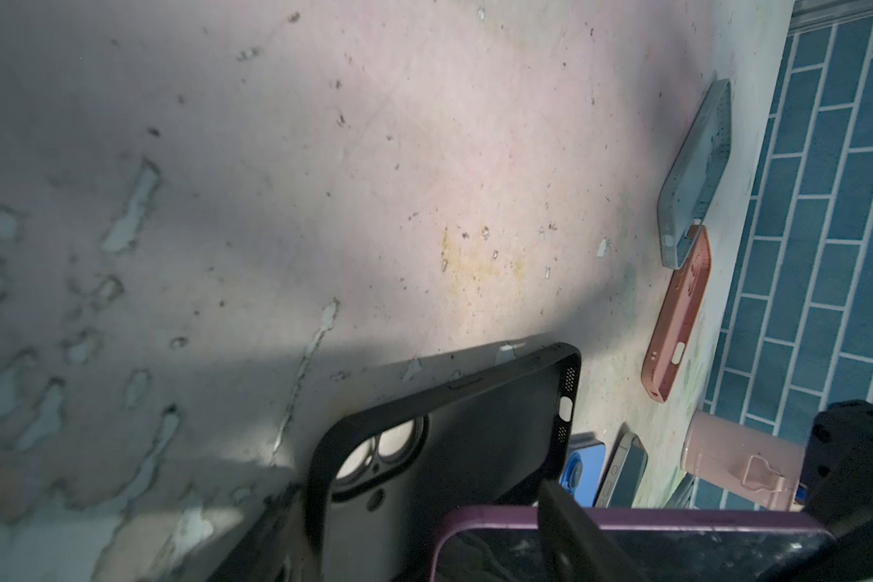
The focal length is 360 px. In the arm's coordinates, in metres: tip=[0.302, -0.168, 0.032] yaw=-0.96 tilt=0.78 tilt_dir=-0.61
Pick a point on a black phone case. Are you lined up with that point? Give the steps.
Black phone case: at (491, 434)
Spot straight below the gripper: (373, 463)
Gap right in the image ~ 0.058 m
Gap up in the image ~ -0.016 m (measured parallel to the ground, though from here the point appears above the landing spot)
Image right, in the arm's axes = (cos(yaw), sin(yaw)) = (cos(-0.96), sin(-0.96)) = (0.574, -0.819)
Image up, in the arm's axes = (-sin(yaw), cos(yaw)) = (0.819, 0.574)
Move = gap right * image right + gap up * image up = 0.058 * (0.574, -0.819) + (-0.016) * (0.819, 0.574) = (0.020, -0.057) m
Goal = tip + move = (0.302, -0.168) + (0.020, -0.057) = (0.322, -0.225) m
Length of the move = sqrt(0.020**2 + (-0.057)**2) = 0.060 m
Lined up (within 0.02 m)? 0.060 >= 0.02, so no
